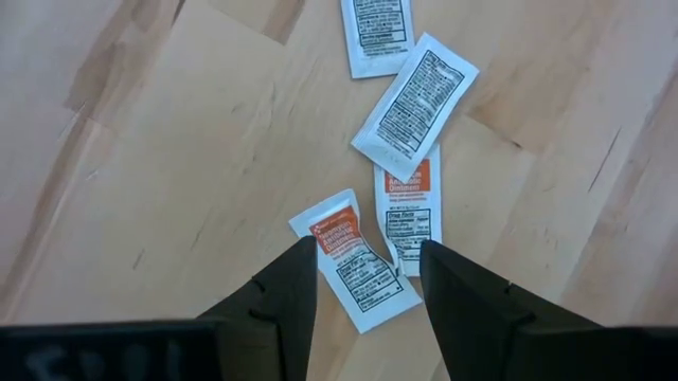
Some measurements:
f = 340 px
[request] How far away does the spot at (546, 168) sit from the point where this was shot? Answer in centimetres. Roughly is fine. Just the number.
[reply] 17
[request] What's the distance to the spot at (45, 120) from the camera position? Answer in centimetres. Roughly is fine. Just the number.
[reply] 13
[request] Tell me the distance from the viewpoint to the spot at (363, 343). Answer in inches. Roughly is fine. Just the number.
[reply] 6
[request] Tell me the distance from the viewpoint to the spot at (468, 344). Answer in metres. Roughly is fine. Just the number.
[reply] 0.08
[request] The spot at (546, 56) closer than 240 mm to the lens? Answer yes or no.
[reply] yes
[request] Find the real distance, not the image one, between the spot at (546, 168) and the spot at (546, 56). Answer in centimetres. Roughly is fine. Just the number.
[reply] 5
